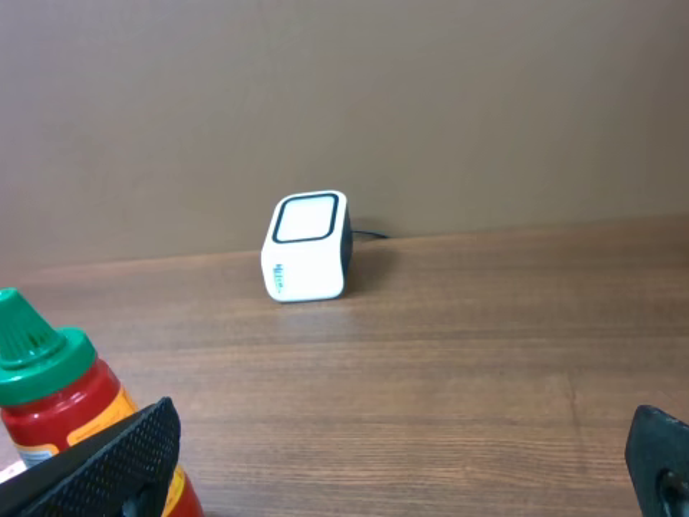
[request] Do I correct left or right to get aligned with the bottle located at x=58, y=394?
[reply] left
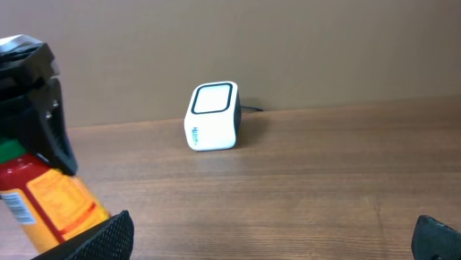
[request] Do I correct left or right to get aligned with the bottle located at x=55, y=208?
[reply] left
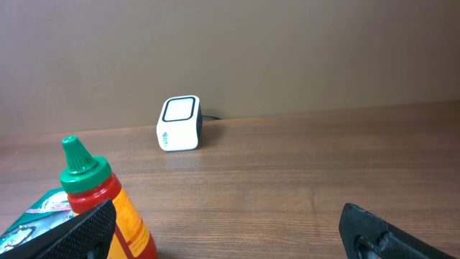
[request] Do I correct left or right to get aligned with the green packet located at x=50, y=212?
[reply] left
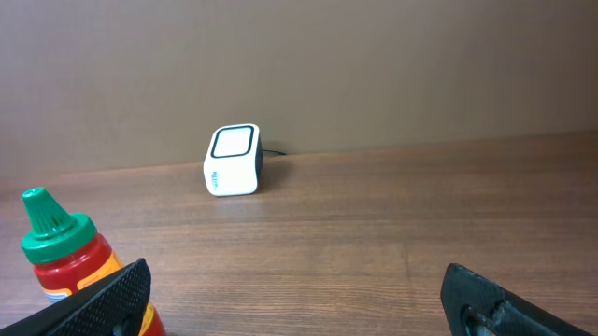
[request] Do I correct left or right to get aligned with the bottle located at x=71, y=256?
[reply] left
